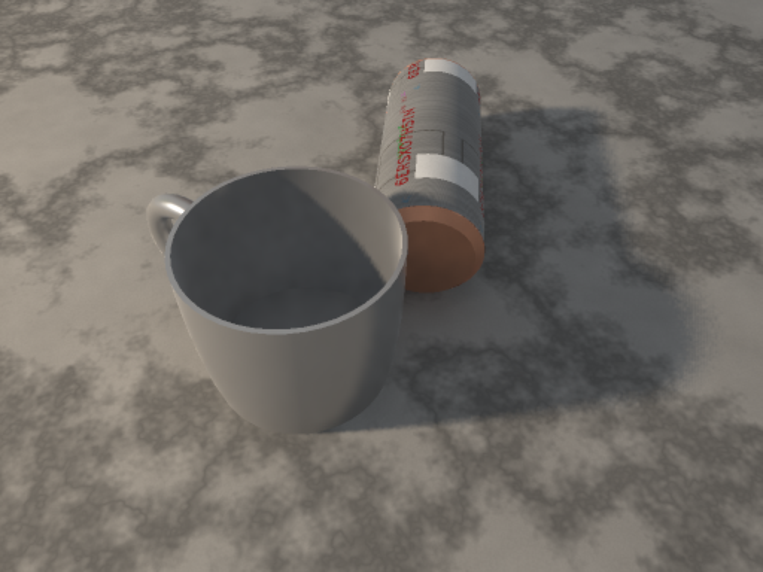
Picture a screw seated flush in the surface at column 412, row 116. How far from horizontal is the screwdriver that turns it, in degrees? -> 65 degrees.
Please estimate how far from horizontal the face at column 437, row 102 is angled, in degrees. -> 3 degrees.
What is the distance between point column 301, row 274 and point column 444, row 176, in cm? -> 7.9 centimetres.
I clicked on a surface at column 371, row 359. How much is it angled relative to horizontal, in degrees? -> 87 degrees.
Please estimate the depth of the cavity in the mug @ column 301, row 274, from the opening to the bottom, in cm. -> 6.6 centimetres.
